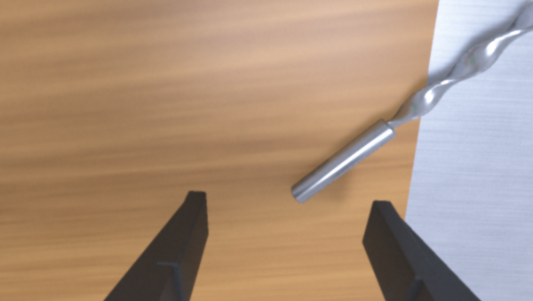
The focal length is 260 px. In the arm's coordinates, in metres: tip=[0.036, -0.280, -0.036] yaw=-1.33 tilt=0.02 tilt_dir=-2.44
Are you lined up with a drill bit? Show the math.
Drill bit: at (420, 102)
Going straight down, the gripper lands at: (283, 182)
Error right in the picture ≈ 0.039 m
Error up in the picture ≈ 0.036 m
Picture right, in the arm's axes = (cos(yaw), sin(yaw)) = (cos(-1.33), sin(-1.33)) = (0.238, -0.971)
Picture up, in the arm's axes = (-sin(yaw), cos(yaw)) = (0.971, 0.238)
Move = error right × picture right + error up × picture up = 0.039 × (0.238, -0.971) + 0.036 × (0.971, 0.238) = (0.044, -0.029) m
Target = tip + move = (0.036, -0.280) + (0.044, -0.029) = (0.080, -0.309) m
Length of the move = √(0.044² + (-0.029)²) = 0.053 m
Lined up (within 0.02 m)? 0.053 ≥ 0.02, so no
